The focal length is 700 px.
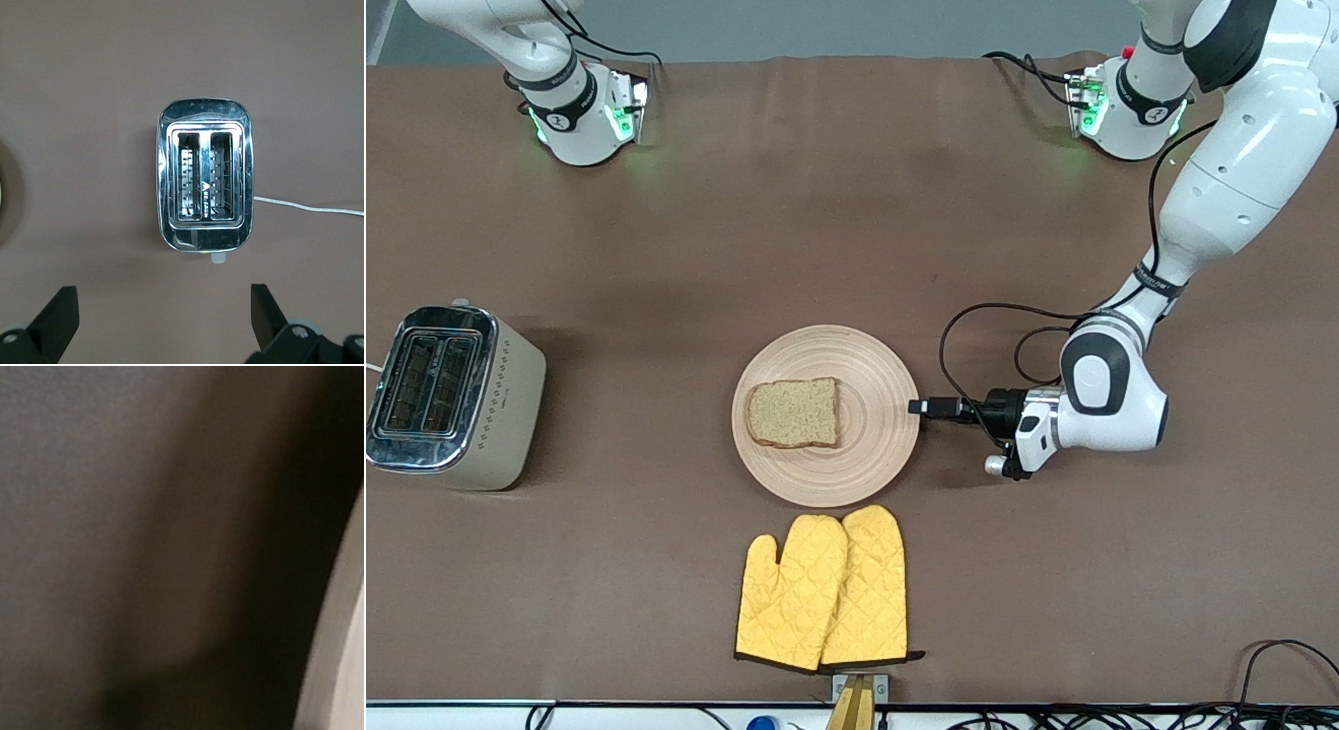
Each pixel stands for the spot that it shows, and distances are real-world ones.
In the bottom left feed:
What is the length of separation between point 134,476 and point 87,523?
0.048ft

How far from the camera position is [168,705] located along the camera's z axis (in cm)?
17.4

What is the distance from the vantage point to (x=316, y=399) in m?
0.19

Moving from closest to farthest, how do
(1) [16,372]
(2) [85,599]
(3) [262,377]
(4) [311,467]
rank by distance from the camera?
(1) [16,372] → (2) [85,599] → (3) [262,377] → (4) [311,467]

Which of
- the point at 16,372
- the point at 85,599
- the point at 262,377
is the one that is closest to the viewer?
the point at 16,372

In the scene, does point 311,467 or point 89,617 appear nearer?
point 89,617

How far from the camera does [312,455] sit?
0.20 meters

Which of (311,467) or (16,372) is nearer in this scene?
(16,372)

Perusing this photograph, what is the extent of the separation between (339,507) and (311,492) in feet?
0.06

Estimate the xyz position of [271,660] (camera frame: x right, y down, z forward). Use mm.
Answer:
(26, 33, 204)

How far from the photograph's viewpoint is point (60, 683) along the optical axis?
0.15 m

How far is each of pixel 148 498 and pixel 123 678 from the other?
4.1 cm

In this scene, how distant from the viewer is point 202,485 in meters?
0.17

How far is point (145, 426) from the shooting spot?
5.84 inches

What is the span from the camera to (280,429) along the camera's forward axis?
182mm

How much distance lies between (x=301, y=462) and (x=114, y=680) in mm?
78

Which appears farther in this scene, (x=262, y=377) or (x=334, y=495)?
(x=334, y=495)

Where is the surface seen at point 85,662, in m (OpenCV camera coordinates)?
(-0.019, 0.024, 0.151)

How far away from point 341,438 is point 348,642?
0.08 metres

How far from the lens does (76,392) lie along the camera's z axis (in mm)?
135

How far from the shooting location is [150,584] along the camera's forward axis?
0.16m

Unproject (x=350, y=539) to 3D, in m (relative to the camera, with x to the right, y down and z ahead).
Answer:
(0.035, -0.002, 0.144)

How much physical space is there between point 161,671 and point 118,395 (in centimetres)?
6.5
